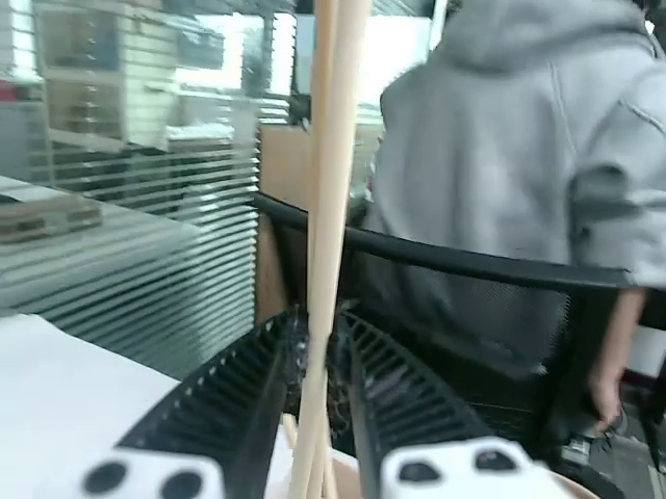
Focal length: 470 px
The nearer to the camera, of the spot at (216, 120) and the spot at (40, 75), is the spot at (40, 75).
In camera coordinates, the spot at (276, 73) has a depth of 115.1 centimeters.
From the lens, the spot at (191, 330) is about 107.1 centimeters away.
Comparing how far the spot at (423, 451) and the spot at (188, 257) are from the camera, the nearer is the spot at (423, 451).
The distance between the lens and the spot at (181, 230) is 101.0 centimeters.
